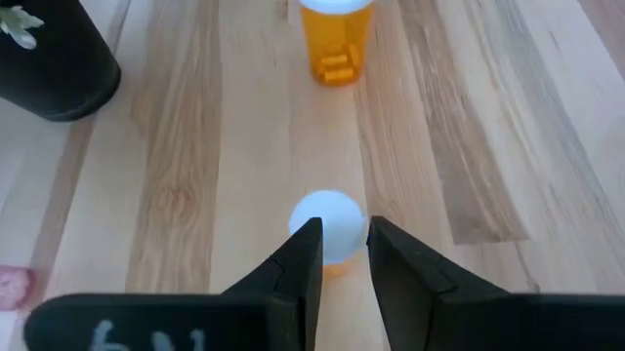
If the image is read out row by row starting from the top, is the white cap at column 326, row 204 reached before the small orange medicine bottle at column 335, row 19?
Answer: No
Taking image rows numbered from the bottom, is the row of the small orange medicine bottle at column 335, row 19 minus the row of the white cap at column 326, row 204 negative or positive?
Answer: Positive
